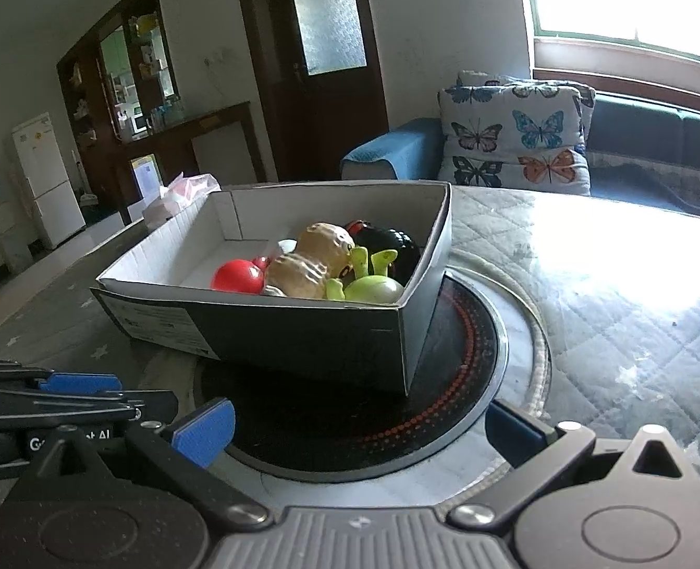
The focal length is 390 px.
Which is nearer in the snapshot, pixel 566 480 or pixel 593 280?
pixel 566 480

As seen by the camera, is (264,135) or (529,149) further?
(264,135)

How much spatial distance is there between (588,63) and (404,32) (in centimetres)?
110.6

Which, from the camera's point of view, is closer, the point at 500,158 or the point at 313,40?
the point at 500,158

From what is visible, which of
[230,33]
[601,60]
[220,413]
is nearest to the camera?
[220,413]

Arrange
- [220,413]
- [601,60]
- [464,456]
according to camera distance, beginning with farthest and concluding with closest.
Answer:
[601,60]
[464,456]
[220,413]

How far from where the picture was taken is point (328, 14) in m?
2.096

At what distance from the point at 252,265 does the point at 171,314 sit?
0.081 m

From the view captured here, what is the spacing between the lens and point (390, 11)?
161.9cm

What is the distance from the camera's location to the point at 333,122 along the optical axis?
2.341m

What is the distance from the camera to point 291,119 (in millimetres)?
2440

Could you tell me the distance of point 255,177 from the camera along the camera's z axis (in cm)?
264.6

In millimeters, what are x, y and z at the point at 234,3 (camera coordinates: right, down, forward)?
(-755, -1831, 1949)

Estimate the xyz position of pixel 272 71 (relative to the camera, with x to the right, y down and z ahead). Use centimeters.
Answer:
(-50.6, -139.4, 222.8)

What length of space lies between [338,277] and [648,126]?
68.15 inches

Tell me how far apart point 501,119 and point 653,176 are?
0.722 m

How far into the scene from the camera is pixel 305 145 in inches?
101.14

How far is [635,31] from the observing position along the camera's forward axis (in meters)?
1.491

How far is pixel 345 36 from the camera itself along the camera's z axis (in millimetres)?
2146

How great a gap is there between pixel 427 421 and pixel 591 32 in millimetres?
2625

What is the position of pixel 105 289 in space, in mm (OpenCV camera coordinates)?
(-207, 1, 281)

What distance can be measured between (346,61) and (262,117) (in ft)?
2.164

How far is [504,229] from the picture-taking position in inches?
15.56
